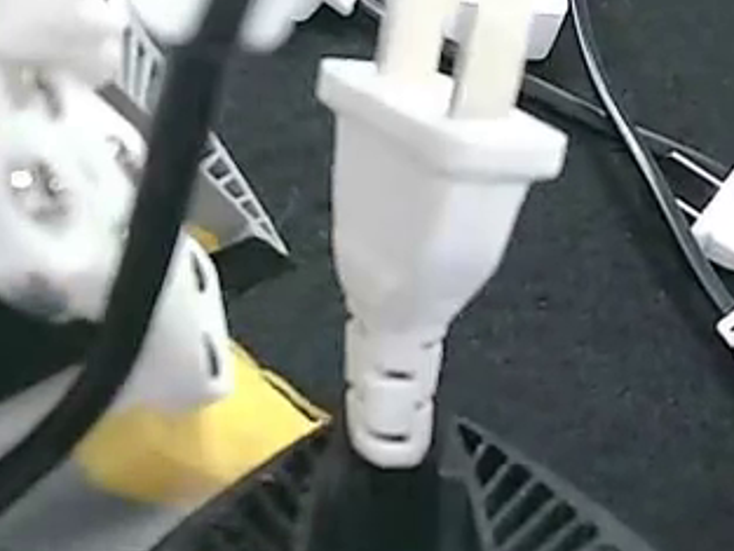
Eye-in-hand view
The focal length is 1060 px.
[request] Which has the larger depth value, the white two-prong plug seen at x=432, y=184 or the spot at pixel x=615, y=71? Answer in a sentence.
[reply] Between the white two-prong plug seen at x=432, y=184 and the spot at pixel x=615, y=71, the greater distance from the camera belongs to the spot at pixel x=615, y=71.
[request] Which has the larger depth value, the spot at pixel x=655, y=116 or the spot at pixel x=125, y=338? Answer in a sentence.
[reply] Between the spot at pixel x=655, y=116 and the spot at pixel x=125, y=338, the greater distance from the camera belongs to the spot at pixel x=655, y=116.
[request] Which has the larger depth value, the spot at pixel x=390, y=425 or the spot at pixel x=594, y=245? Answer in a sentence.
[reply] Between the spot at pixel x=390, y=425 and the spot at pixel x=594, y=245, the greater distance from the camera belongs to the spot at pixel x=594, y=245.
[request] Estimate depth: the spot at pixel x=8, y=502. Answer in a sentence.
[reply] In this image, the depth of the spot at pixel x=8, y=502 is roughly 3.8 inches.
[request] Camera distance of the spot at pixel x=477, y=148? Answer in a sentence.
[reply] From the look of it, the spot at pixel x=477, y=148 is 3.5 inches from the camera.
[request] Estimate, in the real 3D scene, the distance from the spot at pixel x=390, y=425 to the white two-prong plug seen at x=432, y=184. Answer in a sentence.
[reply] Taking depth into account, the spot at pixel x=390, y=425 and the white two-prong plug seen at x=432, y=184 are 1.1 inches apart.
